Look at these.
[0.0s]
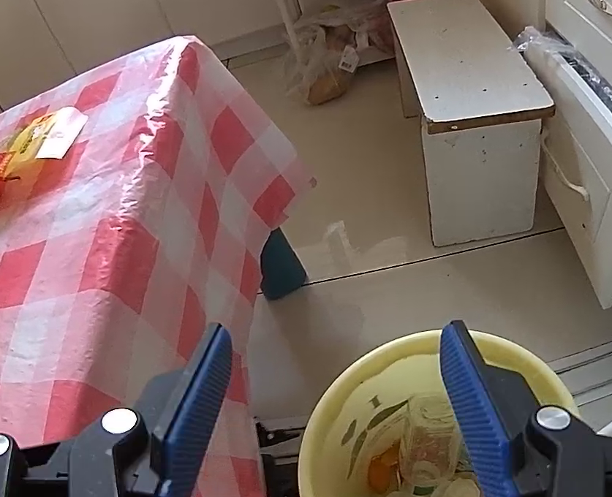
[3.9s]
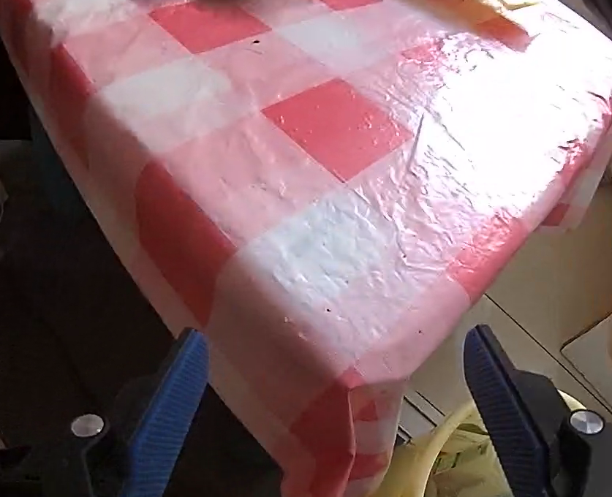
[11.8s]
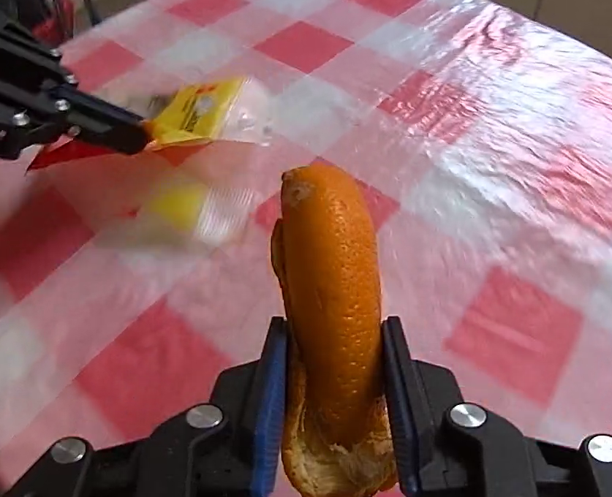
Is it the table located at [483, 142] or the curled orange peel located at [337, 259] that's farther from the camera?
The table.
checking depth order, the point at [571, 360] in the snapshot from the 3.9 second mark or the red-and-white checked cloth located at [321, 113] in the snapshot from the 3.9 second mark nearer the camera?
The red-and-white checked cloth located at [321, 113] in the snapshot from the 3.9 second mark.
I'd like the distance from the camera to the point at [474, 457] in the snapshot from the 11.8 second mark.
66 mm.
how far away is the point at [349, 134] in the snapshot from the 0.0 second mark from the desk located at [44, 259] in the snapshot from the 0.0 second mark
734 mm.
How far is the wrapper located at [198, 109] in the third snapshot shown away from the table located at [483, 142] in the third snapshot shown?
166 mm.
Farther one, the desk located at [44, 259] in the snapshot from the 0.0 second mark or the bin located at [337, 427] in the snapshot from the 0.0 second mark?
The bin.
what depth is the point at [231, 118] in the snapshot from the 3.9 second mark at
191 mm.
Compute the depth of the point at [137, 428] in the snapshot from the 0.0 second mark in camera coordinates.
76 mm.
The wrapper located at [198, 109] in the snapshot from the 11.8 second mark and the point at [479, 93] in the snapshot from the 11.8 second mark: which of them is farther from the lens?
The point at [479, 93] in the snapshot from the 11.8 second mark.
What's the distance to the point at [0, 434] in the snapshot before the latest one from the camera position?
437 mm.
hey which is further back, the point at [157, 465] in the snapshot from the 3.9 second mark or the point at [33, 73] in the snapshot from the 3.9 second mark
The point at [33, 73] in the snapshot from the 3.9 second mark.
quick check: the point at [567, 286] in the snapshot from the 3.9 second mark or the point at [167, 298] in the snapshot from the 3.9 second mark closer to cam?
The point at [167, 298] in the snapshot from the 3.9 second mark.
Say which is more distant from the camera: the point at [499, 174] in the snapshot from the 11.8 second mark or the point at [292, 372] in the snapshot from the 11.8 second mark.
The point at [499, 174] in the snapshot from the 11.8 second mark.
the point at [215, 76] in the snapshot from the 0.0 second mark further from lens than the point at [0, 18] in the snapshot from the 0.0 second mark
No.
